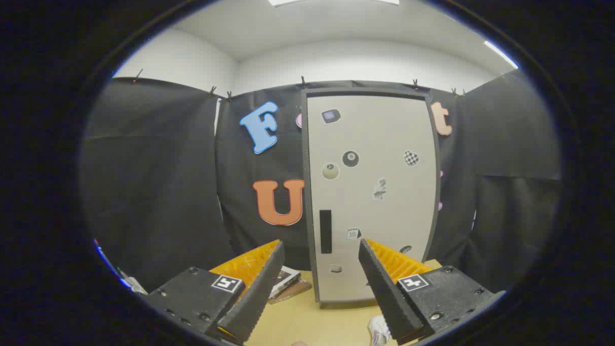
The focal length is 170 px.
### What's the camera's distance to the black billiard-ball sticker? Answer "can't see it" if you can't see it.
33.6 cm.

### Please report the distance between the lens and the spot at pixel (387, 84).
82.3 cm.

